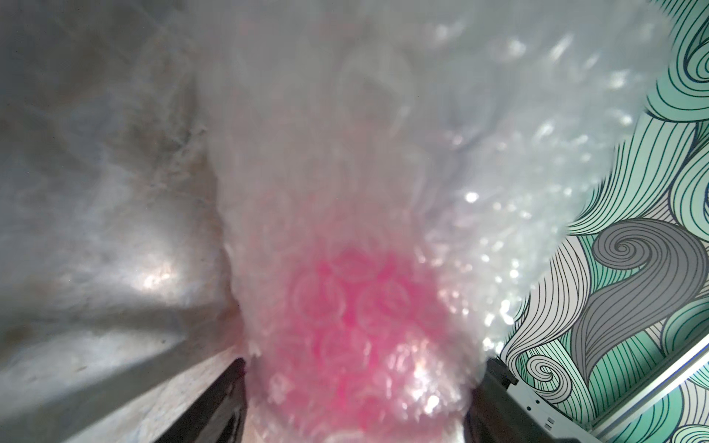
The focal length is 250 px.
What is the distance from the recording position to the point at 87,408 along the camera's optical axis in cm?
6.8

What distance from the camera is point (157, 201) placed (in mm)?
60

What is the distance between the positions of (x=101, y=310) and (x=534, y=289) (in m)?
0.837

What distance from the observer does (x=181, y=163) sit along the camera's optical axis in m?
0.061

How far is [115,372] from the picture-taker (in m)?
0.070

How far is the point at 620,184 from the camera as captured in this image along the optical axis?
0.517 meters

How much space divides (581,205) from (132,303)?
77.3cm

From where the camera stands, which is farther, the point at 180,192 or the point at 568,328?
the point at 568,328

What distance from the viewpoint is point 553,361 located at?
676 mm

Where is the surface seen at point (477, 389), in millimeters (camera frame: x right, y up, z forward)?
(40, -49, 78)

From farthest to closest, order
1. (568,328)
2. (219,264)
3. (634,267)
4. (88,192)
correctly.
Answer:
(568,328), (634,267), (219,264), (88,192)

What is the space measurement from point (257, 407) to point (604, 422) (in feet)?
3.059

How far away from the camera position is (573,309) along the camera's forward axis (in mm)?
620

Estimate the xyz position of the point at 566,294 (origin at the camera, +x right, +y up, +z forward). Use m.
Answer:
(0.544, -0.164, 0.622)

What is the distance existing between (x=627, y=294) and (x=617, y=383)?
0.217m

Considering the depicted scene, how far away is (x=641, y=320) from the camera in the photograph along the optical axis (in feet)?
1.776

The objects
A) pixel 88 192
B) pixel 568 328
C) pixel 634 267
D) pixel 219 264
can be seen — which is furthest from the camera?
pixel 568 328

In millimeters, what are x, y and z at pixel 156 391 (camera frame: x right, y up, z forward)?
(-64, -52, 82)

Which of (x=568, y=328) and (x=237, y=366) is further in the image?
(x=568, y=328)

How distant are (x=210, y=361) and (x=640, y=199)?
0.768 metres

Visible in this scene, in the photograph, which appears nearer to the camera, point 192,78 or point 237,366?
point 192,78

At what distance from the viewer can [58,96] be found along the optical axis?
0.044 metres

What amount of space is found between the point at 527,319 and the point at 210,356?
0.840 meters
